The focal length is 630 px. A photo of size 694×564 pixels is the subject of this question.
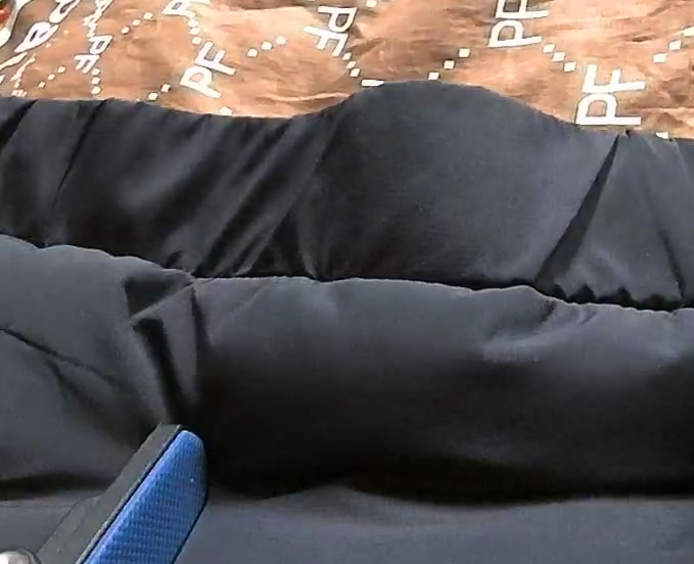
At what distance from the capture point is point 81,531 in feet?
0.27

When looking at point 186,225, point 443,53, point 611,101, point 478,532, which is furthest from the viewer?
point 443,53

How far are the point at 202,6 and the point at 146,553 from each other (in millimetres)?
339

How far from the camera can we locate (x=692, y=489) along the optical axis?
97 mm

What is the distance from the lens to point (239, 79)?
0.31m

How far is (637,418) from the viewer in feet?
0.31

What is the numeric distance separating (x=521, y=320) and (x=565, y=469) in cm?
2.6

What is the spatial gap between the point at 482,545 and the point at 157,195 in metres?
0.10

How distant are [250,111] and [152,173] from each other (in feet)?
0.55

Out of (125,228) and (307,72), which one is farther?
(307,72)

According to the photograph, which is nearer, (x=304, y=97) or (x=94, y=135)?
(x=94, y=135)

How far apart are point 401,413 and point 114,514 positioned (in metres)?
0.05

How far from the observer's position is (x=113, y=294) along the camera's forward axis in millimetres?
121

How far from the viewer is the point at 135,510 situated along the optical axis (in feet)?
0.29

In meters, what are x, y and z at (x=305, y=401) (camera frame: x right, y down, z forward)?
(-0.007, 0.020, 0.105)

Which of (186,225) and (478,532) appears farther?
(186,225)

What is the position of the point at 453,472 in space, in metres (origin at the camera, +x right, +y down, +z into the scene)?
(0.017, 0.032, 0.100)

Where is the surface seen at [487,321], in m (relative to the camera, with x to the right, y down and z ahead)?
(0.022, 0.006, 0.100)

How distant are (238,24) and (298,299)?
10.86 inches

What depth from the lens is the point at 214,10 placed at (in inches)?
13.65

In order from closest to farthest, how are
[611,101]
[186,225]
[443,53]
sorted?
[186,225], [611,101], [443,53]

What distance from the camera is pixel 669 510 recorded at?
9.6 centimetres

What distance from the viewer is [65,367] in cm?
11.6
